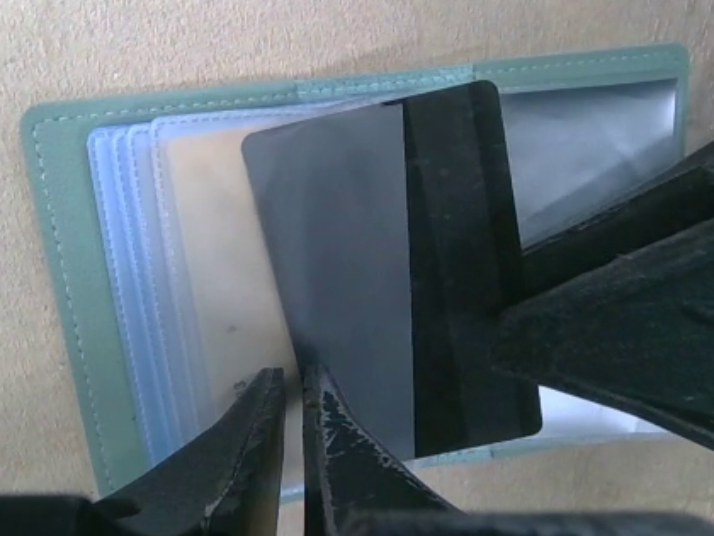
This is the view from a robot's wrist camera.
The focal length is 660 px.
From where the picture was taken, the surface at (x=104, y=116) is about 136 mm away.
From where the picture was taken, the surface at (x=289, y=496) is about 172 mm away.
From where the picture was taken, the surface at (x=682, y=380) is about 121 mm away.
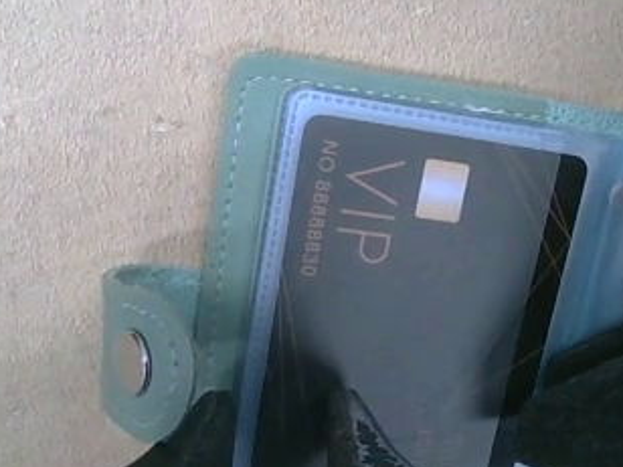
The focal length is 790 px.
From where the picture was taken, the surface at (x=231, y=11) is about 141 mm away.
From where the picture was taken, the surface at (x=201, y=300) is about 148 mm away.
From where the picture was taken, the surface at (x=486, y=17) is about 147 mm away.
